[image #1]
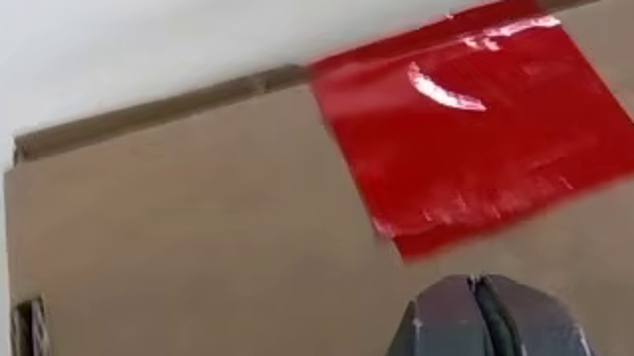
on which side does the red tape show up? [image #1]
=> Right
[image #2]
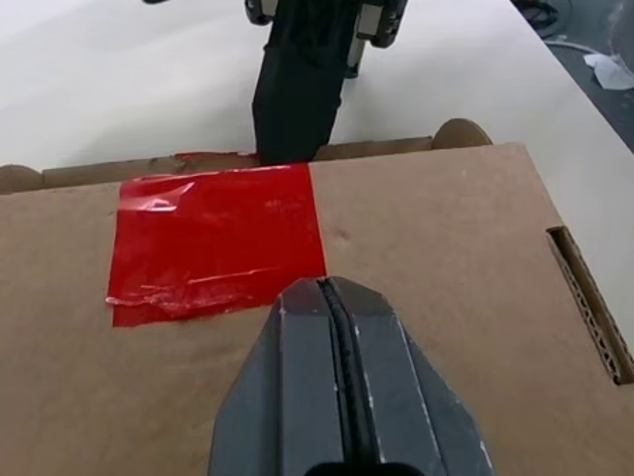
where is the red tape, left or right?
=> Left
